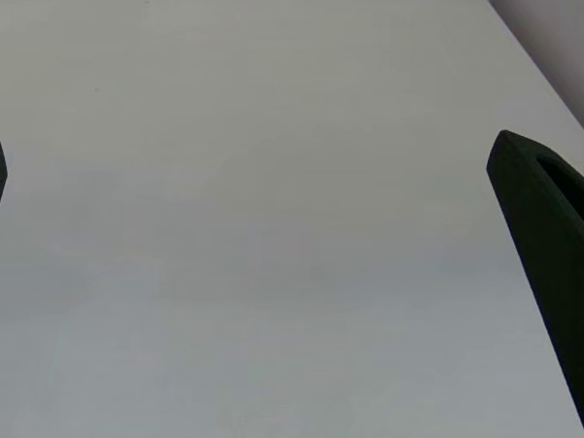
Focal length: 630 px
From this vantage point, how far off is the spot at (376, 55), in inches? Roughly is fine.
22 inches.
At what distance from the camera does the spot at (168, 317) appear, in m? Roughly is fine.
0.34 metres.
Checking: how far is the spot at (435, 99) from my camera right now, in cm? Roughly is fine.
52 centimetres.
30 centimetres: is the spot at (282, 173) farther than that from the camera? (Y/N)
Y.
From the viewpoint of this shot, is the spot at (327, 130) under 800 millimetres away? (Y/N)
Y.
